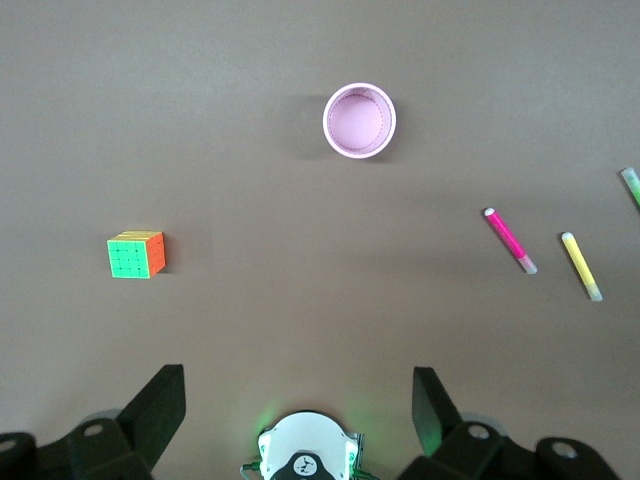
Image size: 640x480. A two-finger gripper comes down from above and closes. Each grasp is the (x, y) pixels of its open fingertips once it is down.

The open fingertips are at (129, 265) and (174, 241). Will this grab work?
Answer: No

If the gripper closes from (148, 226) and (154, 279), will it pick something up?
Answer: Yes

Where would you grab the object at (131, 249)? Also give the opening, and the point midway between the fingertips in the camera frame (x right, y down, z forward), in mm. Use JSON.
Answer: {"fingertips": [[127, 227], [154, 277]], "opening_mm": 89, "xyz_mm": [-289, 15, 614]}

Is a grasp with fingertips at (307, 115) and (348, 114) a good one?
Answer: Yes

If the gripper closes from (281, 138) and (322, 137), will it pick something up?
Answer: No

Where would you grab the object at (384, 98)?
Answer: [[343, 79], [351, 101]]

